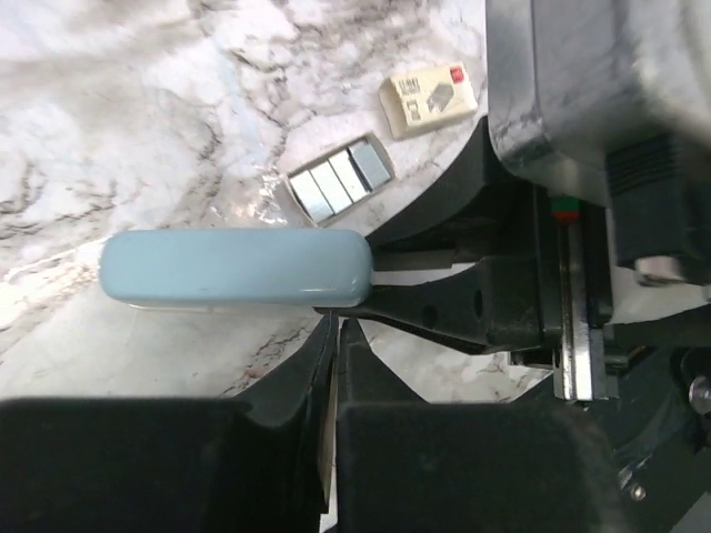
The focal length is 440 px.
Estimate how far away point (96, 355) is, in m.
0.189
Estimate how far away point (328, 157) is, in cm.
23.2
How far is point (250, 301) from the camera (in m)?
0.158
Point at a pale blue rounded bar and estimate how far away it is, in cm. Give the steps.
Position in the image: (157, 267)
Edge pixels: (100, 268), (371, 268)
Size in the image = 371 − 100 = 271 px
Physical size ≈ 10.1 cm
Depth = focal length × physical size / size in the image = 440 × 10.1 / 271 = 16.4 cm
